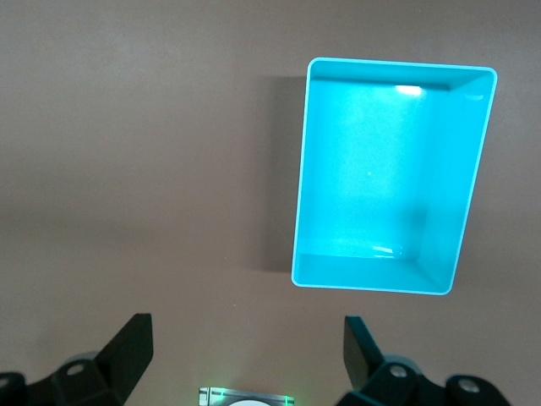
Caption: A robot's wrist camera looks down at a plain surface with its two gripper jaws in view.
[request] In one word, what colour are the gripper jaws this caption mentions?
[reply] Black
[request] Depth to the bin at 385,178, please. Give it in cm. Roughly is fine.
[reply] Roughly 54 cm
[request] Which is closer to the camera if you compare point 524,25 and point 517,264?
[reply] Point 524,25
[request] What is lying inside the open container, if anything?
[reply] Nothing, it's empty
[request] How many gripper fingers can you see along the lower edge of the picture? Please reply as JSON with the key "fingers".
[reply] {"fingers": 2}
